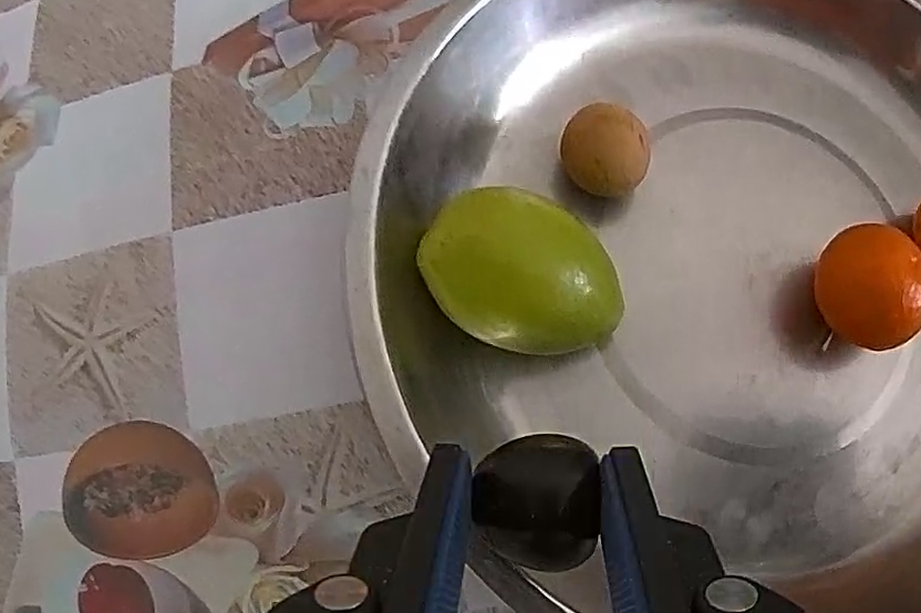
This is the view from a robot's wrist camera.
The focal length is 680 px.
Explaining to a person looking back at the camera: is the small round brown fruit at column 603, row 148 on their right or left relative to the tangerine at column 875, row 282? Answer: right
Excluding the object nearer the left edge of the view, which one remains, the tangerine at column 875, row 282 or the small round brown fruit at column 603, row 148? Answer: the tangerine
